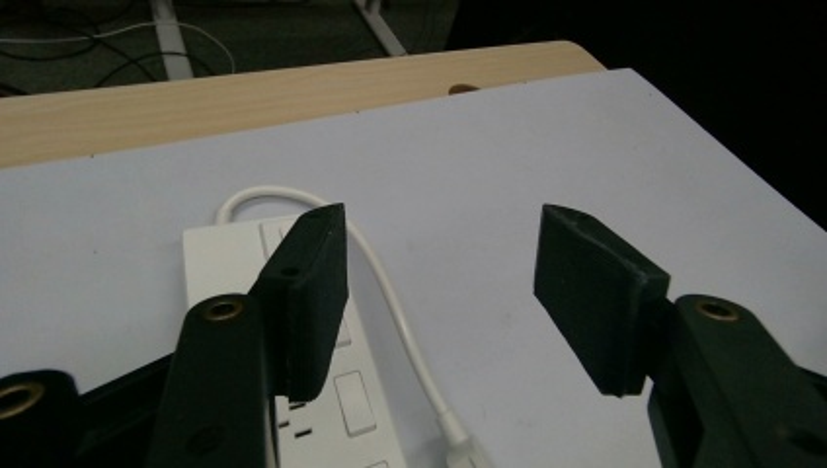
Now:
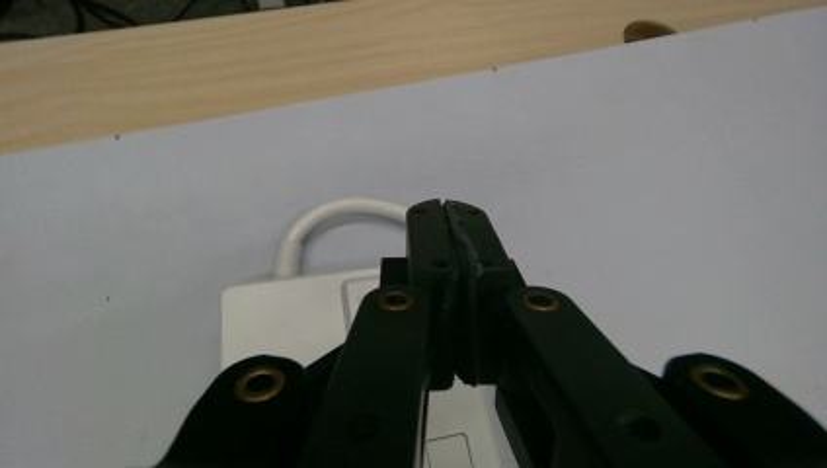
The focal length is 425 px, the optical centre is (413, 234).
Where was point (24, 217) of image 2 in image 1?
[25, 206]
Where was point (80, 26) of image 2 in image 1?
out of view
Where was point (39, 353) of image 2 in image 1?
[48, 285]
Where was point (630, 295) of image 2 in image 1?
[447, 235]
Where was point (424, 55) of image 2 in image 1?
[312, 106]
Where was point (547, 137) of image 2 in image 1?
[393, 150]
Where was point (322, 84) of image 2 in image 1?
[239, 125]
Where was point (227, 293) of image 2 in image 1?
[186, 232]
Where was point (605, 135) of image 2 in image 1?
[431, 148]
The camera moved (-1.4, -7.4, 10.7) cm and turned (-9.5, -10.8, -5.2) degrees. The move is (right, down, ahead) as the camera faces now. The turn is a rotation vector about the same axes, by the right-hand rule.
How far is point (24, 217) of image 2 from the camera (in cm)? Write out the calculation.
Same point in image 1: (25, 206)
Lens distortion: small
Without the rotation = (25, 206) rotated by (9.5, 10.8, 5.2) degrees = (150, 114)
Parallax in x = 150 - 24 = 126 px
Pixels from centre = 150 - 413 = -263 px
Depth = (focal length × move right - pixels from centre × move ahead) / parallax = (425 × (-1.4) - (-263) × 10.7) / 126 = (-595 - (-2814.1)) / 126 = 2219.1 / 126 = 17.6 cm
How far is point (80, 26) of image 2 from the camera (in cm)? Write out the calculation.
Same point in image 1: out of view, so can't triangulate
Depth ≈ 119.6 cm
